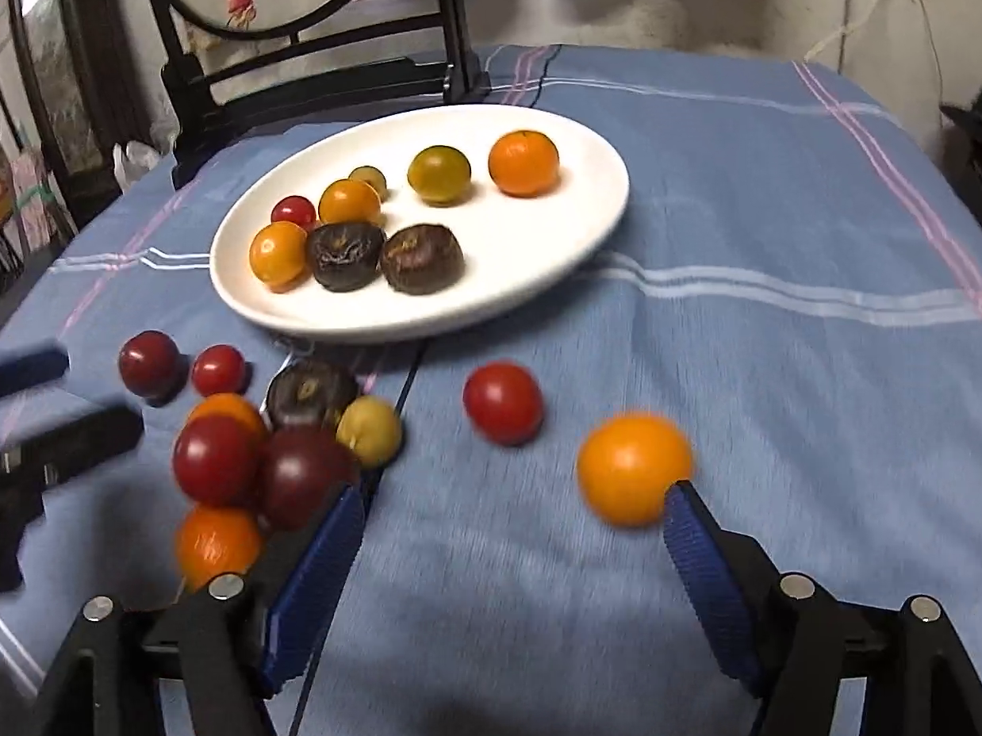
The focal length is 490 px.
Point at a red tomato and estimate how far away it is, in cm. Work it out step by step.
Position in the image: (500, 395)
Edge pixels: (485, 365), (523, 442)
Size in pixels = √((523 − 485)² + (442 − 365)²) = 86 px
True size ≈ 3.2 cm
Depth = focal length × true size ÷ size in pixels = 490 × 3.2 ÷ 86 = 18.2 cm
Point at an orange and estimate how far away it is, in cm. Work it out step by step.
Position in the image: (632, 459)
Edge pixels: (596, 512), (667, 420)
Size in pixels = √((667 − 596)² + (512 − 420)²) = 116 px
True size ≈ 3.7 cm
Depth = focal length × true size ÷ size in pixels = 490 × 3.7 ÷ 116 = 15.6 cm
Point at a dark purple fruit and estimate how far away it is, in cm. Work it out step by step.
Position in the image: (421, 258)
Edge pixels: (385, 277), (457, 241)
Size in pixels = √((457 − 385)² + (277 − 241)²) = 80 px
True size ≈ 4.0 cm
Depth = focal length × true size ÷ size in pixels = 490 × 4.0 ÷ 80 = 24.5 cm
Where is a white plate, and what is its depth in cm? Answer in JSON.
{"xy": [518, 244], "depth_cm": 26.8}
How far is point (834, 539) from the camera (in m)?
0.140
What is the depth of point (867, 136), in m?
0.333
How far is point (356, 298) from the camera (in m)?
0.250
